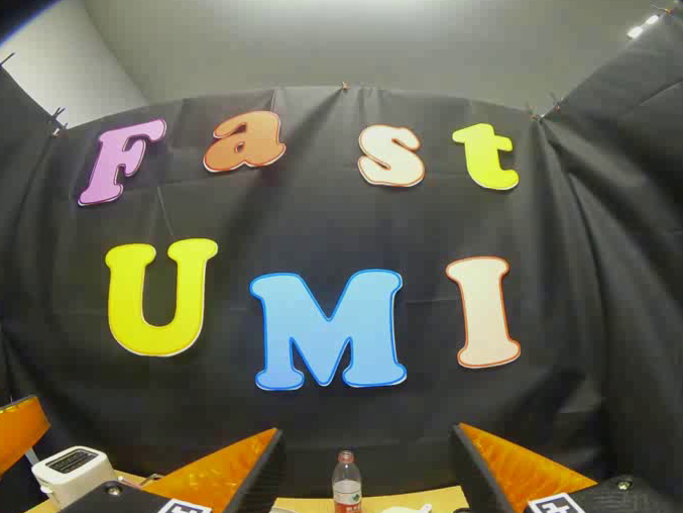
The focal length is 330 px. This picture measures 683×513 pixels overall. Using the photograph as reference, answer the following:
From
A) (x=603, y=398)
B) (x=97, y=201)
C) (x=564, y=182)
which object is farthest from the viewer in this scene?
(x=564, y=182)

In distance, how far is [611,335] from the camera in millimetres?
599

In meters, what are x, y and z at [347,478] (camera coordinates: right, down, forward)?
(0.005, 0.477, 0.485)

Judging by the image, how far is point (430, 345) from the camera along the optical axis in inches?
27.15

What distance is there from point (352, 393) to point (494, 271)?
47.9 centimetres

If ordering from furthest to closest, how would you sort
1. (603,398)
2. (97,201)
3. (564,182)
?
1. (564,182)
2. (97,201)
3. (603,398)

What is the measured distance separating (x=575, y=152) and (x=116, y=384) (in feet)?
5.140

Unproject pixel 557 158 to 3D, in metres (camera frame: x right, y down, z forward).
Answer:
(0.721, -0.415, 0.888)

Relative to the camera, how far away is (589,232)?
759 mm

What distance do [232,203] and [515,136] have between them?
90.5 cm

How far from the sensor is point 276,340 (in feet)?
2.252

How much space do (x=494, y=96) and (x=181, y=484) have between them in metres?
1.695

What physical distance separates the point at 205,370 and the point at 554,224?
1.028 metres

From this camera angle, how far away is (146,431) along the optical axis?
1.948ft

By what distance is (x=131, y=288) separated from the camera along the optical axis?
2.210 ft

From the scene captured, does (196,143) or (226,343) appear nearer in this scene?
(226,343)

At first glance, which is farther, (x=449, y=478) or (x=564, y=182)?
(x=564, y=182)

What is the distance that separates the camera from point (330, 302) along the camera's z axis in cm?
71.4

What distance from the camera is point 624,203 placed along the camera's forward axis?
645 millimetres

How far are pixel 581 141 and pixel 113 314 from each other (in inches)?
59.50

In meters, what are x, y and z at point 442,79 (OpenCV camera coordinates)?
(0.442, -0.958, 1.254)

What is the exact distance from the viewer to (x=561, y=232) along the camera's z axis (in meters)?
0.779

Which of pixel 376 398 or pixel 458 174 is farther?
pixel 458 174
